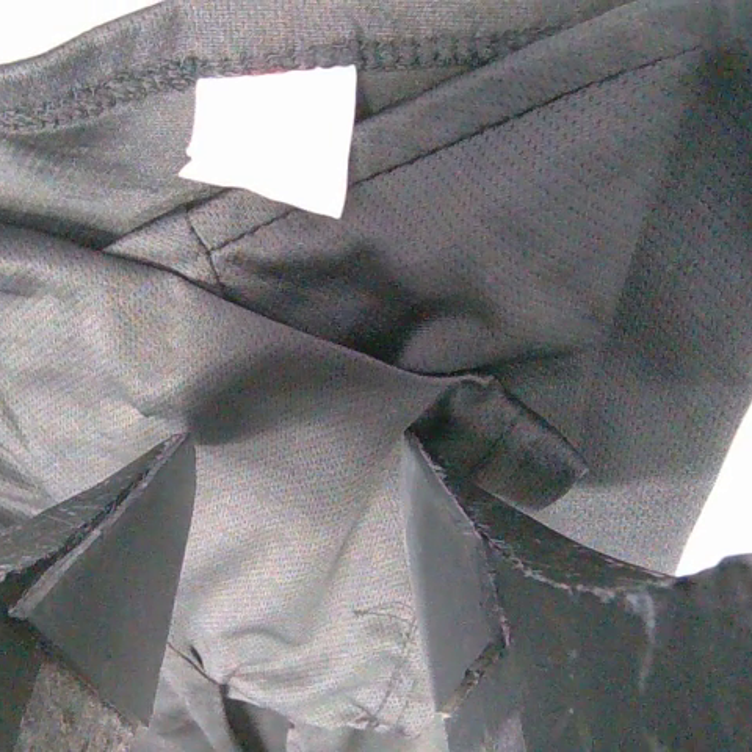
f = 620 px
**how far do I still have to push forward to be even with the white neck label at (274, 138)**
2 cm

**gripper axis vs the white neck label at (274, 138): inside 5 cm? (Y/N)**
N

